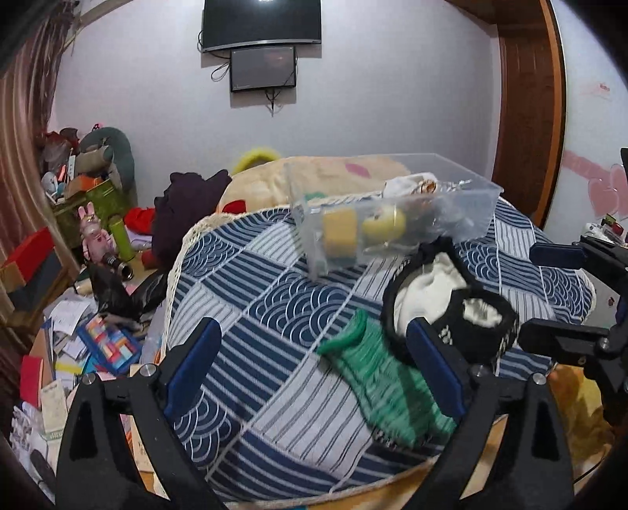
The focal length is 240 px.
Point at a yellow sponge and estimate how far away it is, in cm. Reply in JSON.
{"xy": [338, 222], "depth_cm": 20.8}
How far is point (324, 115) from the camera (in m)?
1.415
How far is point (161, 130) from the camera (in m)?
1.195
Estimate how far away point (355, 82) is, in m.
1.314
